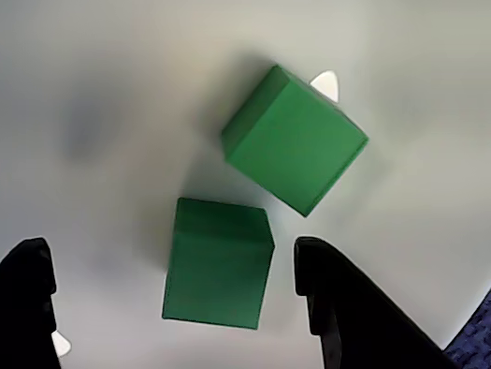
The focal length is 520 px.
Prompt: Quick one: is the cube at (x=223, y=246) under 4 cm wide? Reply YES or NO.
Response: YES

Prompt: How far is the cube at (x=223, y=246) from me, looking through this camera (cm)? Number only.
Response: 10.0

